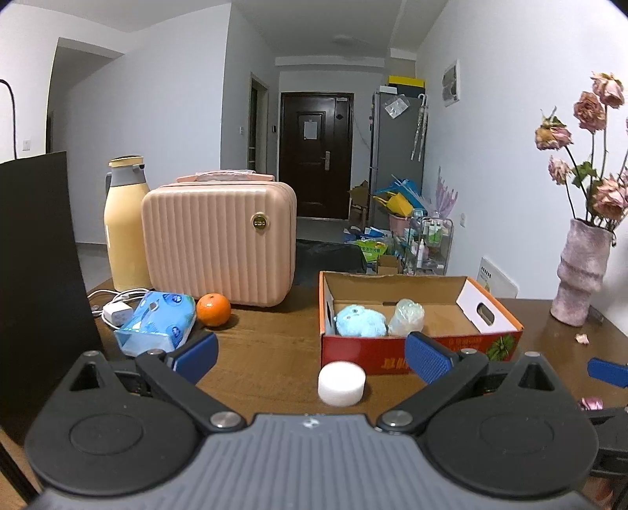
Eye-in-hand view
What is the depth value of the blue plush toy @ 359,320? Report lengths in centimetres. 48.1 cm
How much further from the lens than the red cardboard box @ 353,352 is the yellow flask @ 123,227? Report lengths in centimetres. 15.9 cm
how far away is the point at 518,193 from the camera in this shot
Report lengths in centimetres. 110.3 cm
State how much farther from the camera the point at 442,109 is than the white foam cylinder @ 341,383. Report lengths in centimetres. 178.7 cm
